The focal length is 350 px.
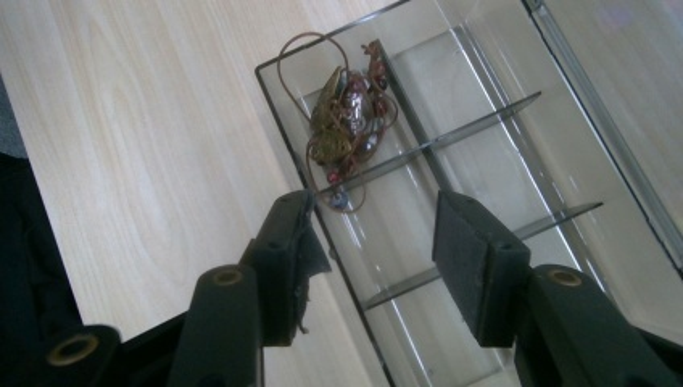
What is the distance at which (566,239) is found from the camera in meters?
0.183

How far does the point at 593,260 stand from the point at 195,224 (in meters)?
0.216

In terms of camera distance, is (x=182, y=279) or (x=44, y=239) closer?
(x=182, y=279)

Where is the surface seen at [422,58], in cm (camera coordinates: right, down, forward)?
(4.7, -7.7, 20.0)

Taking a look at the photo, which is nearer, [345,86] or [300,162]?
[345,86]

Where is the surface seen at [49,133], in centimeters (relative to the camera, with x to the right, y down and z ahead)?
(-18.0, -3.7, 21.5)

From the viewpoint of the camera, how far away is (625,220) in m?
0.181

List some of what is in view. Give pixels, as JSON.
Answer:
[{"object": "necklace", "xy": [347, 113]}, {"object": "box", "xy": [277, 121]}]

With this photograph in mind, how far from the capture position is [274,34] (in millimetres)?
210

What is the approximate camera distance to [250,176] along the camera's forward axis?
201 millimetres

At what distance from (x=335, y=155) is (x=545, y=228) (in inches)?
4.57

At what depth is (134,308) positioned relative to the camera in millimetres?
197

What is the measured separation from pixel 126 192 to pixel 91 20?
0.380ft

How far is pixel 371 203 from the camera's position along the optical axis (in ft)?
0.635

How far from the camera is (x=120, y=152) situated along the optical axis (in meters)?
0.209

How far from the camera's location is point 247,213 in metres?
0.199

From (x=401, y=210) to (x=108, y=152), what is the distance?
178mm

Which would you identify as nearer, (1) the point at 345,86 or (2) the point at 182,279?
(1) the point at 345,86
